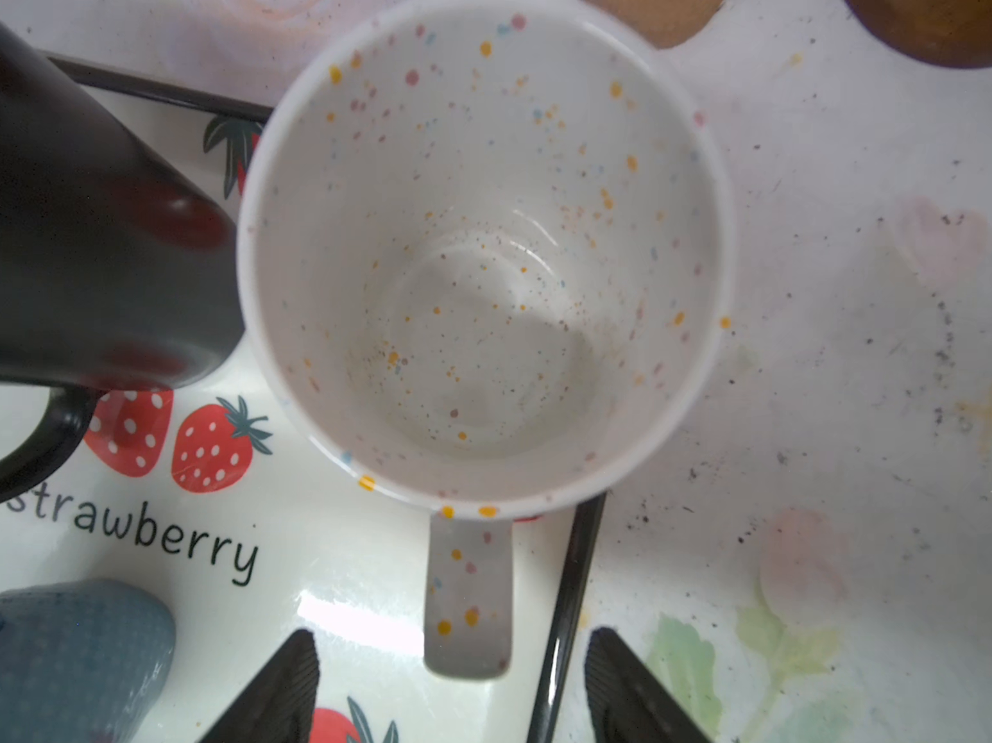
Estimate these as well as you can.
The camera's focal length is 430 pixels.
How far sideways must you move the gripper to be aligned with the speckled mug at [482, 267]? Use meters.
right: 0.014 meters
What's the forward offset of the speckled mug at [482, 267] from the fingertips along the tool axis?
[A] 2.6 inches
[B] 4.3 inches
[B] 4.3 inches
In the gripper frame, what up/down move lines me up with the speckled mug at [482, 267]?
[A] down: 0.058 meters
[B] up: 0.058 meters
[B] up: 0.058 meters
